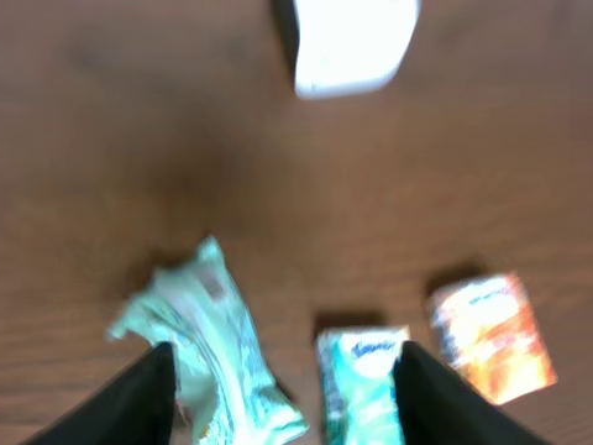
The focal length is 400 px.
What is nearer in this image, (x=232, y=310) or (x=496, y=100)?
(x=232, y=310)

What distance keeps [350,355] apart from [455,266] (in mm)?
119

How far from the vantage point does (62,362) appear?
228 millimetres

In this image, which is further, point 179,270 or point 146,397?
point 179,270

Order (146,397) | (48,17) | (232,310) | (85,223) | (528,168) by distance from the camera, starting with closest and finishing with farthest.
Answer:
(146,397)
(232,310)
(85,223)
(48,17)
(528,168)

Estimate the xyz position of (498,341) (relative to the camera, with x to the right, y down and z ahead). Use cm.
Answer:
(12.8, 7.6, 25.7)

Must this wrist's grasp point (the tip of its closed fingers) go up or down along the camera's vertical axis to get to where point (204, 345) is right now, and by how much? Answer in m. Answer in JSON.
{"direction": "down", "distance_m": 0.031}

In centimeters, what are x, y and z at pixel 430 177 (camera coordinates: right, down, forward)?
(10.5, -3.6, 32.0)

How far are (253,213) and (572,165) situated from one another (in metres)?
0.28

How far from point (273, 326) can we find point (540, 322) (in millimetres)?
201

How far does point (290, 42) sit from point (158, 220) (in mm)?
183

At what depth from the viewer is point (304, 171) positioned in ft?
0.98

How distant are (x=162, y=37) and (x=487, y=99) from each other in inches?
10.96

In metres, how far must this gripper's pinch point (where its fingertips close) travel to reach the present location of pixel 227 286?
0.15

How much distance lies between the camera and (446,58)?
14.21 inches

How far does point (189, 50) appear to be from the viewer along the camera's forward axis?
12.07 inches

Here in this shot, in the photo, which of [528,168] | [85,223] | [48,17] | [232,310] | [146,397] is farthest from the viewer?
[528,168]

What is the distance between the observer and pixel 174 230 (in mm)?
264

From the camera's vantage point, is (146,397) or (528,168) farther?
(528,168)

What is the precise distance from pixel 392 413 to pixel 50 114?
0.953ft

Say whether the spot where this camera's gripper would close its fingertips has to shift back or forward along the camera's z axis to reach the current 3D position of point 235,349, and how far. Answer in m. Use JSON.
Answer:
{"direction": "forward", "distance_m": 0.121}

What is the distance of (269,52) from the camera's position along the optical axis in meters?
0.32

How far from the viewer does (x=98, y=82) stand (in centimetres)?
28.3

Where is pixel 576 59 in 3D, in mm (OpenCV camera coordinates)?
(273, -159, 397)

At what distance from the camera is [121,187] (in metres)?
0.27

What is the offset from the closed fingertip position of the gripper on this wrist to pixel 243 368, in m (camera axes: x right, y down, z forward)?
(-0.024, 0.045, 0.120)

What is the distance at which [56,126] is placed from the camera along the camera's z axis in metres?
0.27
